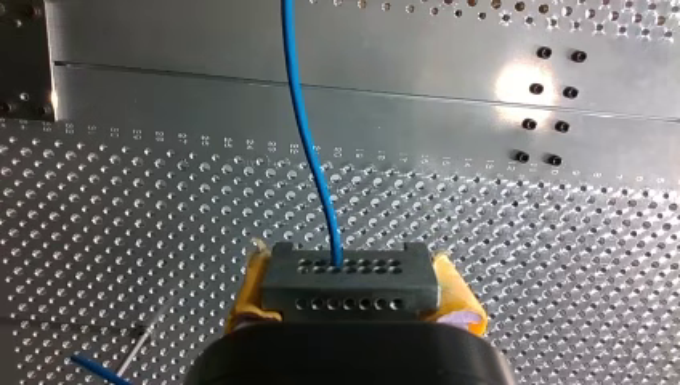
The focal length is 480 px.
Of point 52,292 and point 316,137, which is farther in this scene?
point 52,292

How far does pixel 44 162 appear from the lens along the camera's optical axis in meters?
0.439

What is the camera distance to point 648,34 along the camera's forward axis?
40.8 centimetres

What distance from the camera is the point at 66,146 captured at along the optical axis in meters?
0.435

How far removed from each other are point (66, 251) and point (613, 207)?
0.522m

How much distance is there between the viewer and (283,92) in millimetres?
421

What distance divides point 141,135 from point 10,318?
243mm

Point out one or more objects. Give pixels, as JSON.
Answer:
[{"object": "connector", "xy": [350, 291]}]

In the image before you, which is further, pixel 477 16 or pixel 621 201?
pixel 621 201

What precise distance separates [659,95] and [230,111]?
377 mm

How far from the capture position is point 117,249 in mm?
466

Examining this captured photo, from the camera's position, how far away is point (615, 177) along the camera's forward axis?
44.7cm

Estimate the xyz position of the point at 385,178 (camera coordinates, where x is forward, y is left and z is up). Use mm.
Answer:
(446, -40, 25)

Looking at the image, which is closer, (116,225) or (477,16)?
(477,16)

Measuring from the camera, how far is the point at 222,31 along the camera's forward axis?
40.5 centimetres

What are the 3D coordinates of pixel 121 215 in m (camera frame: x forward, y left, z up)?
(0.455, 0.207, -0.009)

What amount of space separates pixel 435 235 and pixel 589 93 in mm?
182

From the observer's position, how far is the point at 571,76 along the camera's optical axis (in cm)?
41.8
